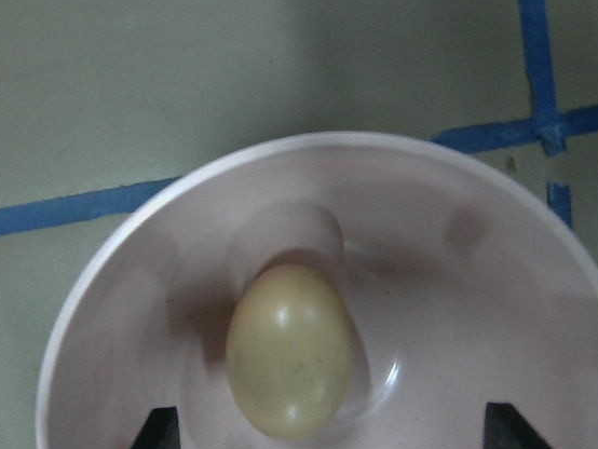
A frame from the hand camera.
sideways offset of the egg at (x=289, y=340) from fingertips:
left 1.2 centimeters
